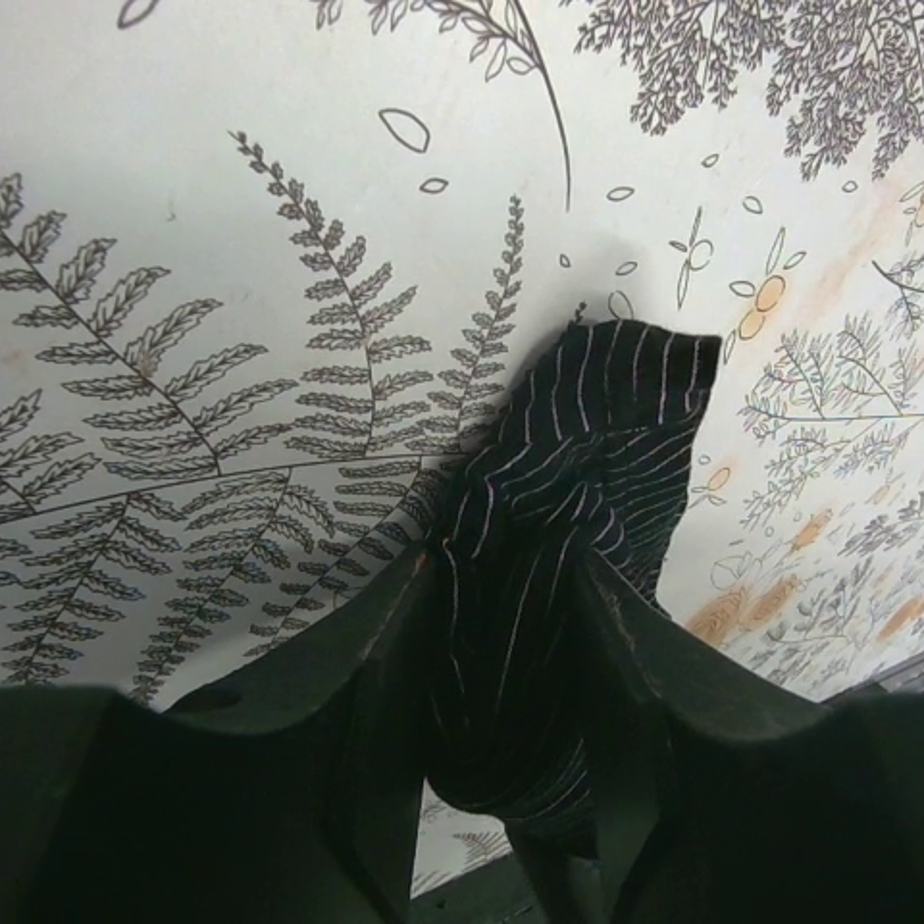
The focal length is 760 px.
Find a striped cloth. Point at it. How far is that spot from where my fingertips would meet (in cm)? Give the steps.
Where the fingertips would meet: pixel (503, 560), depth: about 14.9 cm
Striped cloth: pixel (584, 470), depth: about 14.5 cm
Forward = object depth - fingertip depth = 14.5 - 14.9 = -0.4 cm
Right of the fingertips: about 1.5 cm
Down from the fingertips: about -1.8 cm
Distance = sqrt(forward^2 + right^2 + down^2) = sqrt((-0.4)^2 + 1.5^2 + (-1.8)^2) = 2.4 cm
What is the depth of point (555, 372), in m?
0.138
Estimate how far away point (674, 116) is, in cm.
12.6
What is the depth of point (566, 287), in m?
0.135
